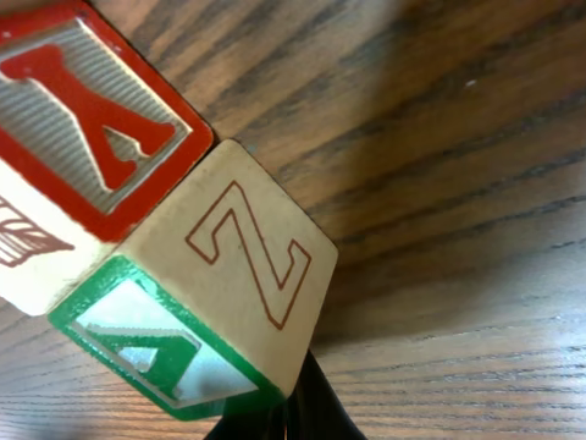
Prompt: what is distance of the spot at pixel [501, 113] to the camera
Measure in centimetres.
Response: Around 5.2 centimeters.

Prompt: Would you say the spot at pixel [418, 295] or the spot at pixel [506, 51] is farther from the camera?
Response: The spot at pixel [418, 295], I'd say.

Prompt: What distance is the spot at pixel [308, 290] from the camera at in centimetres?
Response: The camera is 6.6 centimeters from the spot at pixel [308, 290].

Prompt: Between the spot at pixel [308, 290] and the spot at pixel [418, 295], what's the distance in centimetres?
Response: I'd say 2.3 centimeters.

